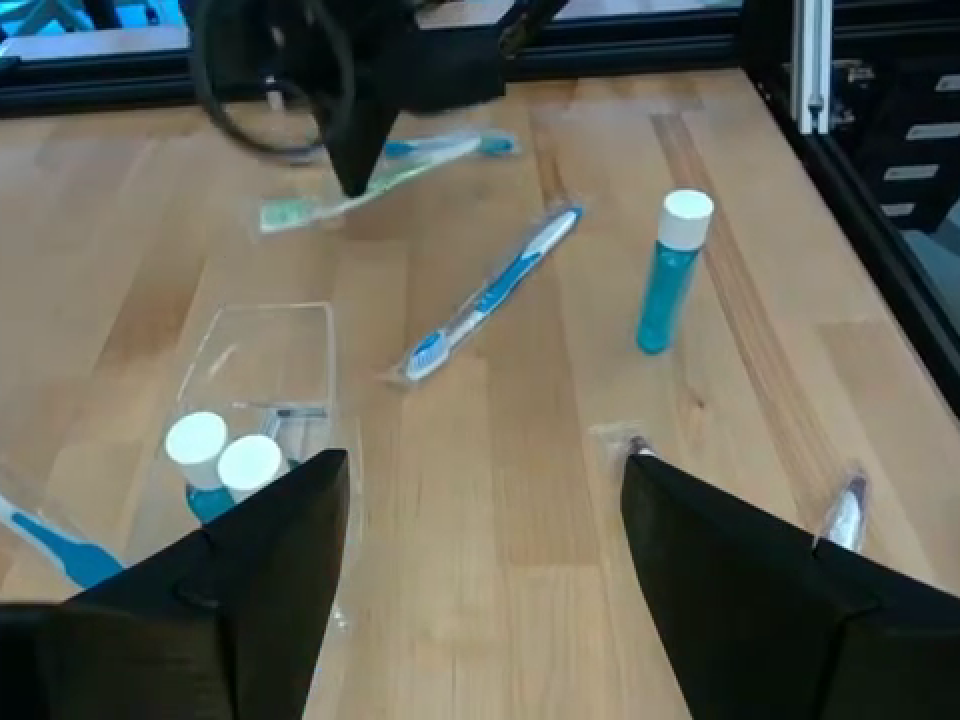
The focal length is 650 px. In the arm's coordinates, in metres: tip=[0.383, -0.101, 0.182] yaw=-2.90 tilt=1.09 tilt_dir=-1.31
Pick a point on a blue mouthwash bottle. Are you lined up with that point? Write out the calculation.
Blue mouthwash bottle: pixel (673, 271)
Going straight down, the gripper lands: below the picture
Error right in the picture ≈ 0.108 m
Error up in the picture ≈ 0.193 m
Picture right, in the arm's axes = (cos(yaw), sin(yaw)) = (cos(-2.90), sin(-2.90)) = (-0.971, -0.239)
Picture up, in the arm's axes = (-sin(yaw), cos(yaw)) = (0.239, -0.971)
Move = error right × picture right + error up × picture up = 0.108 × (-0.971, -0.239) + 0.193 × (0.239, -0.971) = (-0.059, -0.213) m
Target = tip + move = (0.383, -0.101) + (-0.059, -0.213) = (0.324, -0.314) m
Length of the move = √((-0.059)² + (-0.213)²) = 0.221 m
Lined up (within 0.02 m)? 0.221 ≥ 0.02, so no
